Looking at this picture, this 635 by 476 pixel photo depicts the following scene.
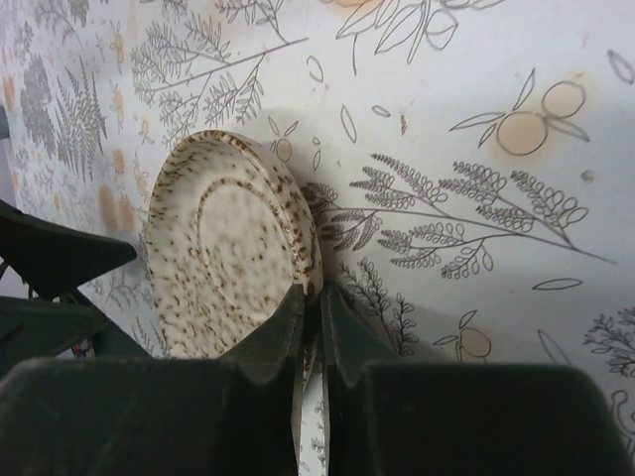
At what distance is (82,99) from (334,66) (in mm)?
276

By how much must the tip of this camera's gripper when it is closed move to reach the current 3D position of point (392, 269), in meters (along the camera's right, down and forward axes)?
(0.026, -0.010, -0.018)

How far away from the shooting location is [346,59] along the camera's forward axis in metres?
0.13

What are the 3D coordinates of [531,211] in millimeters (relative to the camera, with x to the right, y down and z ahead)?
(54, -8, 97)

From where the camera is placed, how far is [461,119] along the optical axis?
0.344 ft

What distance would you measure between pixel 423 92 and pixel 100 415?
0.11 metres

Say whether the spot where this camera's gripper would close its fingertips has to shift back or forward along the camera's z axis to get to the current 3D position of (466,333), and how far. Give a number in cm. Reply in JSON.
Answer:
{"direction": "back", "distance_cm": 3.3}

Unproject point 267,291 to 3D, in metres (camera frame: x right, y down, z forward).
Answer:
(-0.021, 0.021, 0.166)

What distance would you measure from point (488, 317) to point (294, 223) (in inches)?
2.56

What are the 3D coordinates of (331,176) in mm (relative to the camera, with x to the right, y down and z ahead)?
(5, -24, 142)

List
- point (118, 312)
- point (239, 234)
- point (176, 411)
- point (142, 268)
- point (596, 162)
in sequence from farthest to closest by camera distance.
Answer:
point (118, 312) > point (142, 268) > point (239, 234) > point (596, 162) > point (176, 411)

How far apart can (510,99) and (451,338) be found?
0.07m

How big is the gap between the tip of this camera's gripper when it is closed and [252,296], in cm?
3.8

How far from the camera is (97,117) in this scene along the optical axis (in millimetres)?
297

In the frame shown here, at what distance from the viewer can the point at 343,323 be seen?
10.1cm

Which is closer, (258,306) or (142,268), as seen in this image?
(258,306)

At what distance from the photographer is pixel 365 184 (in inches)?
5.19

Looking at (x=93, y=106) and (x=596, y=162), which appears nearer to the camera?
(x=596, y=162)

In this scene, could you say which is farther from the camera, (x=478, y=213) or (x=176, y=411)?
(x=478, y=213)

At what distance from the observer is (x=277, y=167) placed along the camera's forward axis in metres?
0.13

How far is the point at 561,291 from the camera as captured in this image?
96 mm

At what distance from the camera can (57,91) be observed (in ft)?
1.19

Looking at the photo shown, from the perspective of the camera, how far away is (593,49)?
8.2 centimetres

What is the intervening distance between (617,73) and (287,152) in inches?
4.17

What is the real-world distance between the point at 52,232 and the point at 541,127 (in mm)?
290

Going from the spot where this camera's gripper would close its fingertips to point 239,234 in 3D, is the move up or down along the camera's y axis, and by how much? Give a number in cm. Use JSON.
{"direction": "up", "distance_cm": 2.3}

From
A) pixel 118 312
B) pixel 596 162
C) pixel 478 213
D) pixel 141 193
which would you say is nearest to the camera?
pixel 596 162
